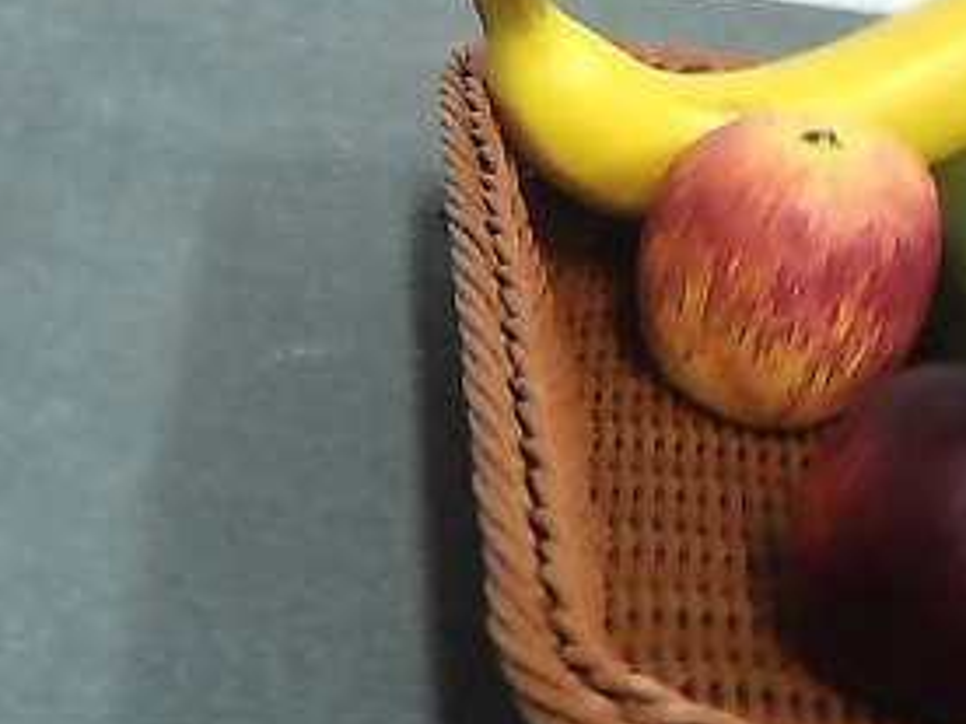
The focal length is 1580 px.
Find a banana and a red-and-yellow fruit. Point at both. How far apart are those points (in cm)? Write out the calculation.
Banana: pixel (953, 71), depth ≈ 41.4 cm
Red-and-yellow fruit: pixel (789, 250), depth ≈ 35.0 cm
Offset across the image ≈ 7.8 cm
Depth offset = 41.4 - 35.0 = 6.4 cm
Total distance = √(offset across the image² + depth offset²) = √(7.8² + 6.4²) = 10.1 cm
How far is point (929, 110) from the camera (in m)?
0.414
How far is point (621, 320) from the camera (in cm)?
42.0
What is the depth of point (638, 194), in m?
0.408
